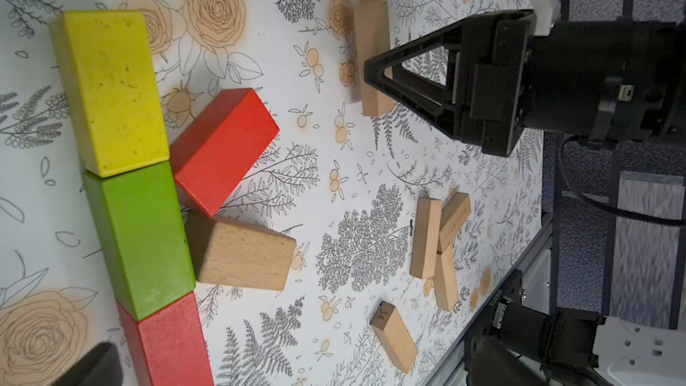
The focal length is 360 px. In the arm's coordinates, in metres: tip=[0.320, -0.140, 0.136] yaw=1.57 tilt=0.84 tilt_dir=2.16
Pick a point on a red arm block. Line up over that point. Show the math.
Red arm block: pixel (219, 146)
Going straight down, the gripper lands at: (155, 269)
Gap right in the image ≈ 0.031 m
Gap up in the image ≈ 0.050 m
Image right, in the arm's axes = (cos(yaw), sin(yaw)) = (cos(1.57), sin(1.57)) = (0.001, 1.000)
Image up, in the arm's axes = (-sin(yaw), cos(yaw)) = (-1.000, 0.001)
Move = gap right * image right + gap up * image up = 0.031 * (0.001, 1.000) + 0.050 * (-1.000, 0.001) = (-0.050, 0.031) m
Target = tip + move = (0.320, -0.140) + (-0.050, 0.031) = (0.270, -0.109) m
Distance to move = sqrt((-0.050)^2 + 0.031^2) = 0.059 m
Lined up before the move (within 0.02 m)? 0.059 >= 0.02, so no
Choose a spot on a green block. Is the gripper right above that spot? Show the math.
Green block: pixel (133, 200)
Going straight down, the gripper lands at: (155, 269)
Gap right in the image ≈ -0.009 m
Gap up in the image ≈ 0.030 m
Image right, in the arm's axes = (cos(yaw), sin(yaw)) = (cos(1.57), sin(1.57)) = (0.001, 1.000)
Image up, in the arm's axes = (-sin(yaw), cos(yaw)) = (-1.000, 0.001)
Move = gap right * image right + gap up * image up = -0.009 * (0.001, 1.000) + 0.030 * (-1.000, 0.001) = (-0.030, -0.009) m
Target = tip + move = (0.320, -0.140) + (-0.030, -0.009) = (0.290, -0.149) m
Distance to move = sqrt((-0.030)^2 + (-0.009)^2) = 0.031 m
Lined up (within 0.02 m)? 0.031 >= 0.02, so no
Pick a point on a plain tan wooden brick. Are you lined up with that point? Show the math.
Plain tan wooden brick: pixel (240, 254)
Going straight down, the gripper lands at: (155, 269)
Gap right in the image ≈ 0.045 m
Gap up in the image ≈ -0.003 m
Image right, in the arm's axes = (cos(yaw), sin(yaw)) = (cos(1.57), sin(1.57)) = (0.001, 1.000)
Image up, in the arm's axes = (-sin(yaw), cos(yaw)) = (-1.000, 0.001)
Move = gap right * image right + gap up * image up = 0.045 * (0.001, 1.000) + (-0.003) * (-1.000, 0.001) = (0.003, 0.045) m
Target = tip + move = (0.320, -0.140) + (0.003, 0.045) = (0.323, -0.095) m
Distance to move = sqrt(0.003^2 + 0.045^2) = 0.045 m
Lined up (within 0.02 m)? 0.045 >= 0.02, so no
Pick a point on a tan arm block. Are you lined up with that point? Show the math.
Tan arm block: pixel (427, 213)
Going straight down, the gripper lands at: (155, 269)
Gap right in the image ≈ 0.279 m
Gap up in the image ≈ -0.018 m (as if seen from straight overhead; perspective puts the point's pixel above the landing spot)
Image right, in the arm's axes = (cos(yaw), sin(yaw)) = (cos(1.57), sin(1.57)) = (0.001, 1.000)
Image up, in the arm's axes = (-sin(yaw), cos(yaw)) = (-1.000, 0.001)
Move = gap right * image right + gap up * image up = 0.279 * (0.001, 1.000) + (-0.018) * (-1.000, 0.001) = (0.018, 0.279) m
Target = tip + move = (0.320, -0.140) + (0.018, 0.279) = (0.338, 0.139) m
Distance to move = sqrt(0.018^2 + 0.279^2) = 0.280 m
Lined up (within 0.02 m)? 0.280 >= 0.02, so no
